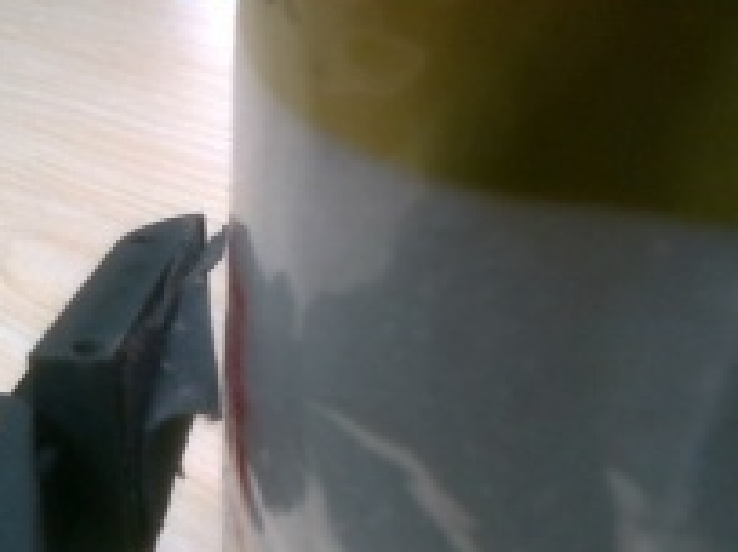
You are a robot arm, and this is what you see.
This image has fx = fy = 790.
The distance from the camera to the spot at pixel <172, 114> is 38.9 centimetres.
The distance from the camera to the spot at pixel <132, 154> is 34.6 centimetres.
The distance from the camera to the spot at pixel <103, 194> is 31.4 centimetres.
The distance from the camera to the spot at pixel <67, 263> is 26.9 centimetres.
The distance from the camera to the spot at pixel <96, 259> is 27.1 centimetres.
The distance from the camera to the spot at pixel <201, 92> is 41.6 centimetres.
